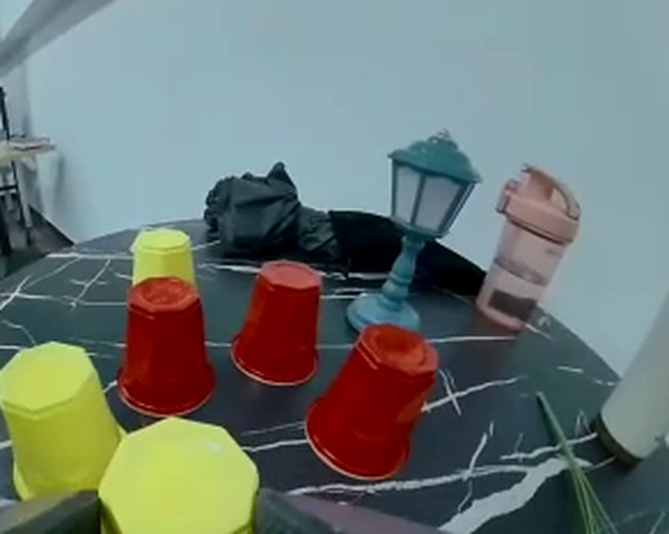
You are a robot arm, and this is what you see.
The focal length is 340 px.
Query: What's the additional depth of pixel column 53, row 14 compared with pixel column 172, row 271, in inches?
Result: About 39.2 inches
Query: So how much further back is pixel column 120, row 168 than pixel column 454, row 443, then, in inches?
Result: About 38.4 inches
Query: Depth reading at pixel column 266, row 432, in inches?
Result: About 8.5 inches
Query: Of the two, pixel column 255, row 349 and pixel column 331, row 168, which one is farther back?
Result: Pixel column 331, row 168
